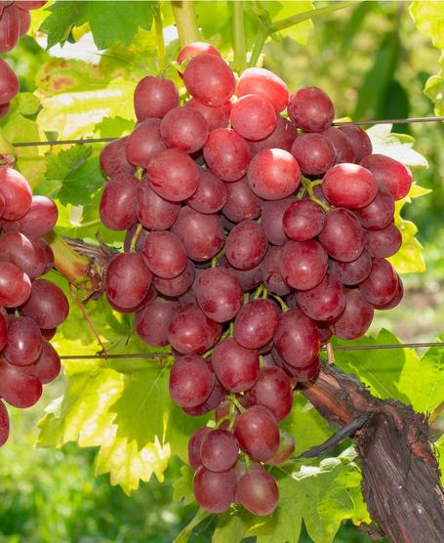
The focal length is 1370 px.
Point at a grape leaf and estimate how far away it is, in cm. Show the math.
Location: (72, 176)
Edges: (50, 196), (92, 150)
Span in the image = √((92 − 50)² + (196 − 150)²) = 62 px
Physical span ≈ 3.6 cm
Depth = focal length × physical span ÷ span in the image = 1370 × 3.6 ÷ 62 = 79.5 cm
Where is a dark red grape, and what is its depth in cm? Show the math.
Location: (297, 339)
Edges: (290, 311), (303, 366)
Span in the image = √((303 − 290)² + (366 − 311)²) = 57 px
Physical span ≈ 2.7 cm
Depth = focal length × physical span ÷ span in the image = 1370 × 2.7 ÷ 57 = 64.9 cm
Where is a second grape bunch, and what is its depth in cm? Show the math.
Location: (245, 254)
Edges: (245, 70), (253, 512)
Span in the image = √((253 − 245)² + (512 − 70)²) = 442 px
Physical span ≈ 21.0 cm
Depth = focal length × physical span ÷ span in the image = 1370 × 21.0 ÷ 442 = 65.1 cm
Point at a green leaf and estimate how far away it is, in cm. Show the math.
Location: (377, 364)
Edges: (335, 341), (407, 397)
Span in the image = √((407 − 335)² + (397 − 341)²) = 91 px
Physical span ≈ 5.5 cm
Depth = focal length × physical span ÷ span in the image = 1370 × 5.5 ÷ 91 = 82.8 cm
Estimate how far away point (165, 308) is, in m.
0.680
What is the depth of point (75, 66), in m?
0.916
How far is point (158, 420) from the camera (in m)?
0.874
